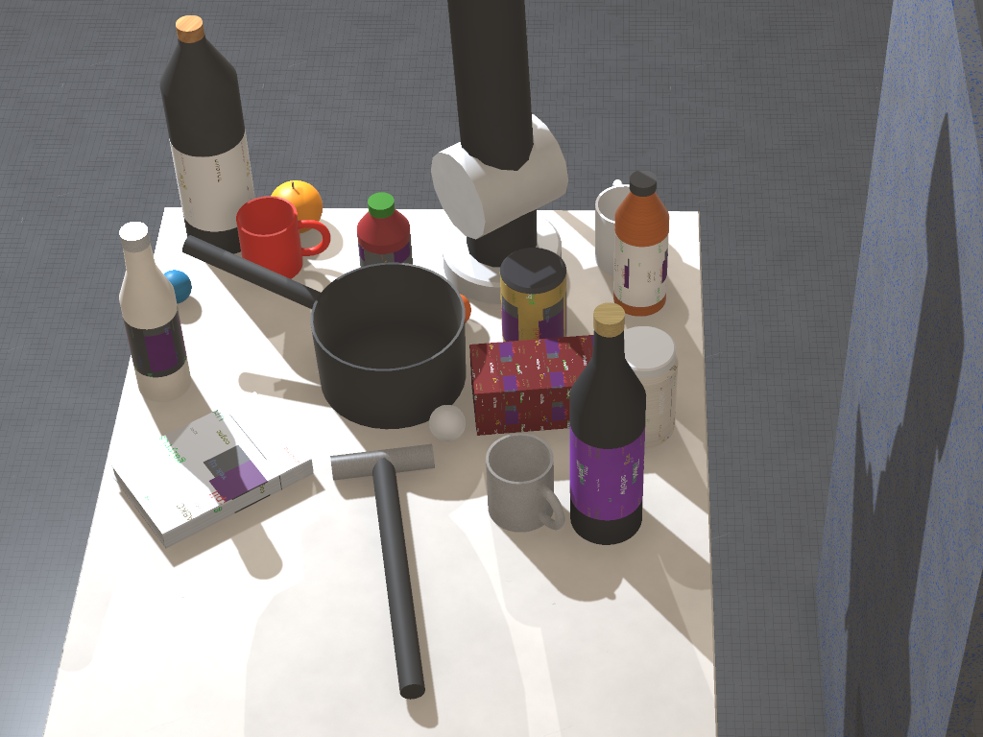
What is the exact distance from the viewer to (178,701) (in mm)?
2062

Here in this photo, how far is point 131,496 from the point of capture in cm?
224.1

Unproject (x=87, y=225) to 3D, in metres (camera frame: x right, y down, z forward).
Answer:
(-0.711, -0.251, 3.688)

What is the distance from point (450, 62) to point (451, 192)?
165.4 centimetres

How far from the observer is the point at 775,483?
322.6 centimetres

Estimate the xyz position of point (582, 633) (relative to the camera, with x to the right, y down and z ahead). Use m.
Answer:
(0.091, 0.267, 2.105)

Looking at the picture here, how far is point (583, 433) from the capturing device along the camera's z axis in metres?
2.07

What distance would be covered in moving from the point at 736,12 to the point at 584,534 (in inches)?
82.74

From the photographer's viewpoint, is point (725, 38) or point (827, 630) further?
point (725, 38)

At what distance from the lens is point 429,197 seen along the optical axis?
146.22 inches

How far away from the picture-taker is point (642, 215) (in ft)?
7.61

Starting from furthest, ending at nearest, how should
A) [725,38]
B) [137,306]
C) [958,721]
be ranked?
[725,38] → [137,306] → [958,721]

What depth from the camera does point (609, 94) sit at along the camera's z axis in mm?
3900

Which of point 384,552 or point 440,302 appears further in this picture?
point 440,302

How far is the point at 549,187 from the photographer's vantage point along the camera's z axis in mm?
2365

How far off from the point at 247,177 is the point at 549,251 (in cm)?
38.4

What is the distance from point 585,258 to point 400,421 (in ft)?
1.12
